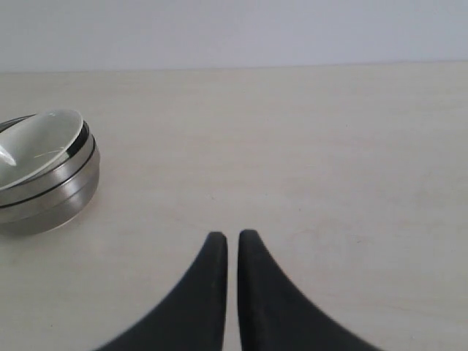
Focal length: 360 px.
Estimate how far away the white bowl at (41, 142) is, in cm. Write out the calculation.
Physical size ≈ 13.2 cm
Opposite edges: (50, 111), (50, 229)
Size in the image = 229 - 111 = 118 px
Distance = focal length * physical size / size in the image = 360 * 13.2 / 118 = 40.3 cm
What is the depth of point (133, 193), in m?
0.410
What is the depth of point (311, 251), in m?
0.325
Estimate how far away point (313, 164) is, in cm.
42.5
